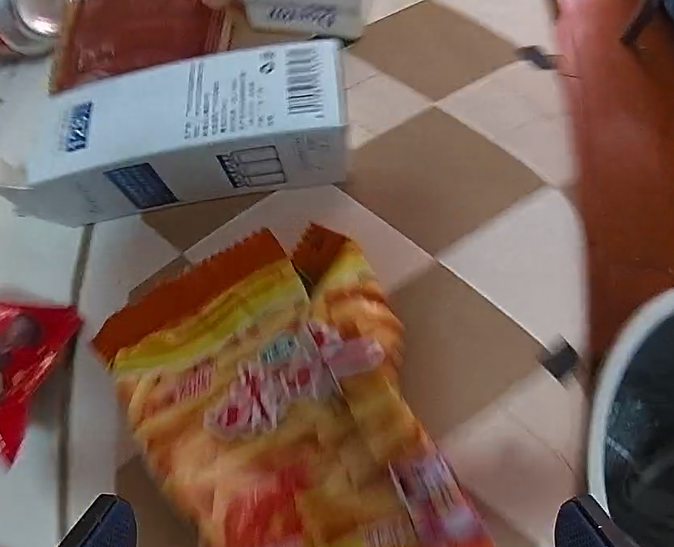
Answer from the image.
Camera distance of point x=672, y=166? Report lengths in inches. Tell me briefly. About 25.4 inches.
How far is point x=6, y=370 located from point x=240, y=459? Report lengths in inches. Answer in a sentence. I get 3.4 inches.
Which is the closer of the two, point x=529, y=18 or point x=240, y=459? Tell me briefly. Looks like point x=240, y=459.
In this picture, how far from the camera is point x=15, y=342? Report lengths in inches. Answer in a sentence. The camera is 5.6 inches from point x=15, y=342.
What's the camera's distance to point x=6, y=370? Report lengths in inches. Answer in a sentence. That's 5.4 inches.
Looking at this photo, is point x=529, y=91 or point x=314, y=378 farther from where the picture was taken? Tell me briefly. point x=529, y=91
